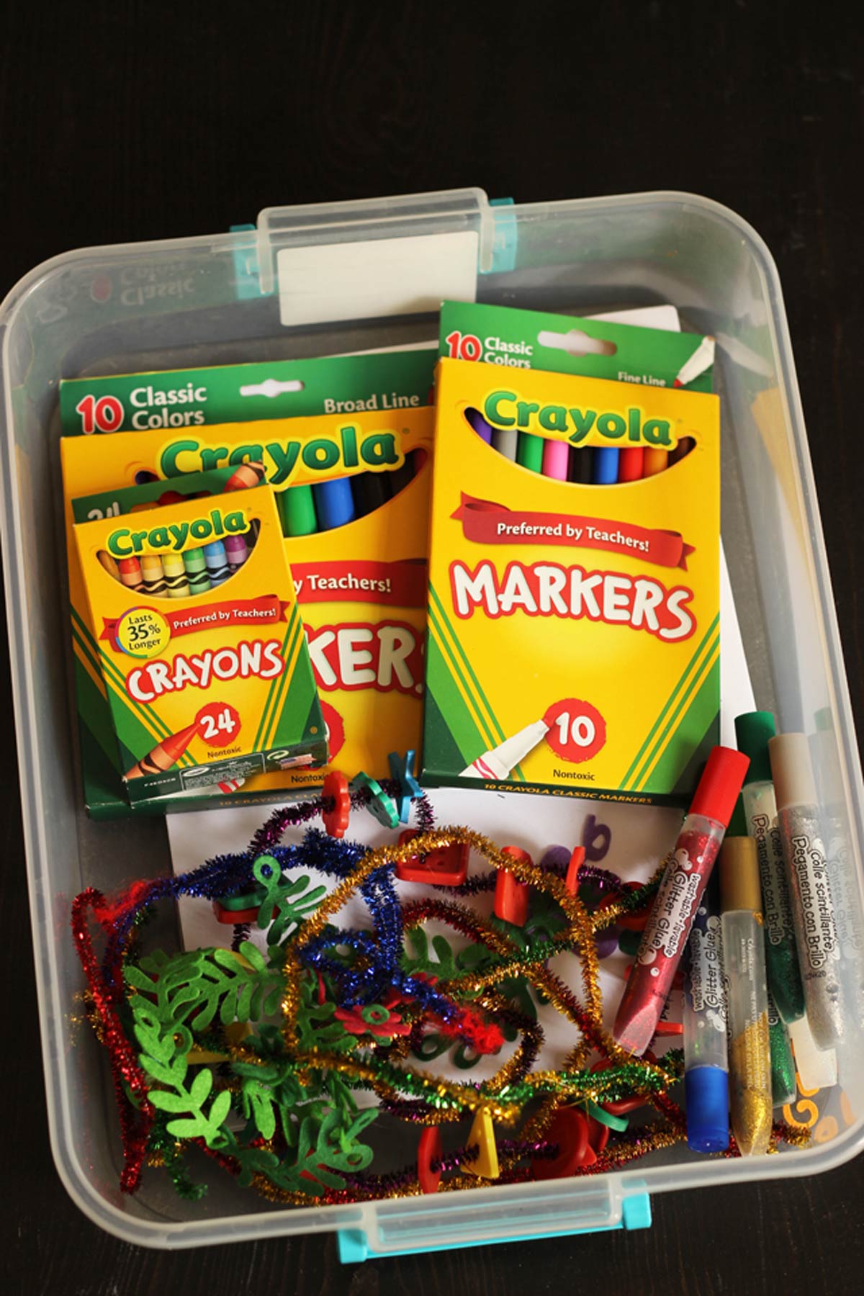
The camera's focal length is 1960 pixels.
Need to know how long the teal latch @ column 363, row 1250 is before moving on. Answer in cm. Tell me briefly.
Roughly 10.5 centimeters.
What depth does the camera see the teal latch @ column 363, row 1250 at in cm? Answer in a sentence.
It's roughly 65.3 centimeters from the lens.
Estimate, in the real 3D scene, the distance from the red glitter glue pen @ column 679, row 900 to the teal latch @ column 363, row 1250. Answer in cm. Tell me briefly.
Estimated: 15.8 centimeters.
